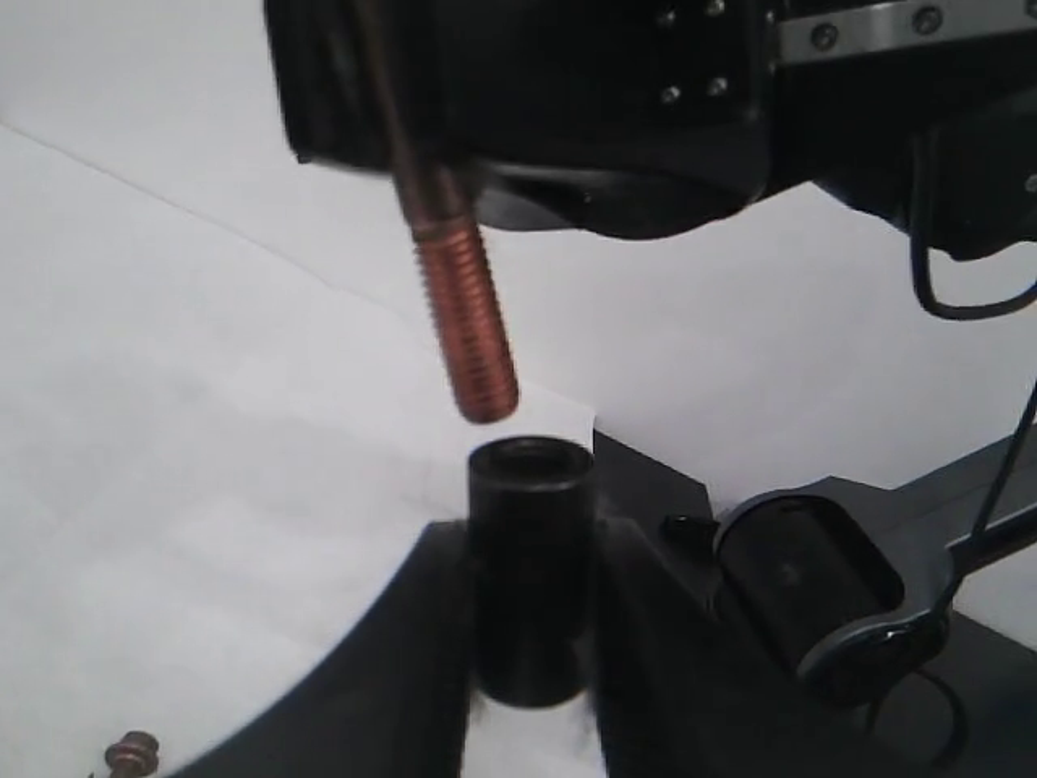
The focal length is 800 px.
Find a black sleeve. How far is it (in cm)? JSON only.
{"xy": [530, 566], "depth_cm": 10.3}
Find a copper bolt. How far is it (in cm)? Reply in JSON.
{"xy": [464, 308], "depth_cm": 13.0}
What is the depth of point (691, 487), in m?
0.675
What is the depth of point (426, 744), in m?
0.070
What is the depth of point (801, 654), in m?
0.323
